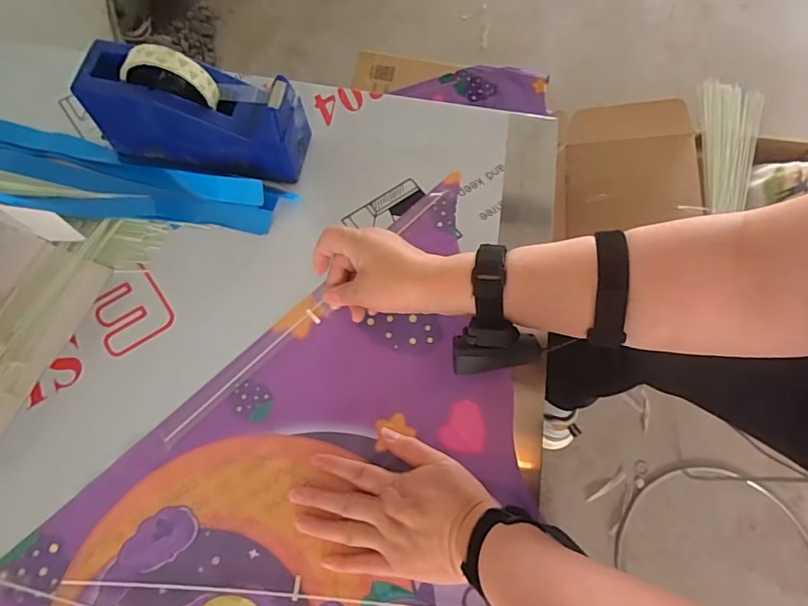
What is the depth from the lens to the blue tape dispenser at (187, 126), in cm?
49.0
